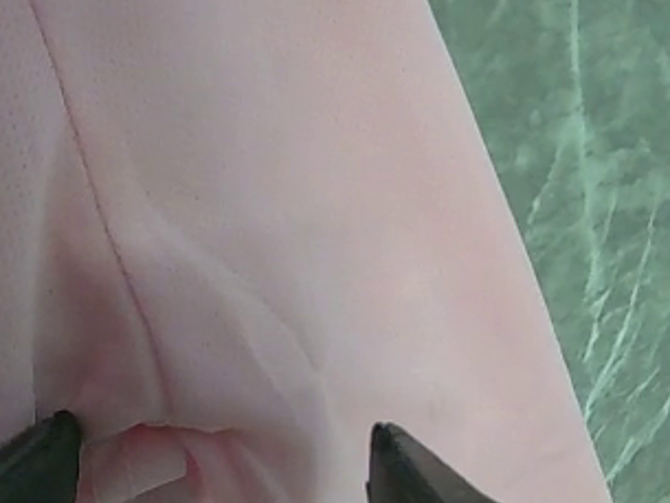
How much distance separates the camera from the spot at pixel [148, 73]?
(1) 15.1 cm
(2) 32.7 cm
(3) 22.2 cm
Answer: (1) 15.1 cm
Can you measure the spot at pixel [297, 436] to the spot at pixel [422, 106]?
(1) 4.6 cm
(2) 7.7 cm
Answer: (2) 7.7 cm
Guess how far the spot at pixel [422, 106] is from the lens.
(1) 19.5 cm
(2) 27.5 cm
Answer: (1) 19.5 cm
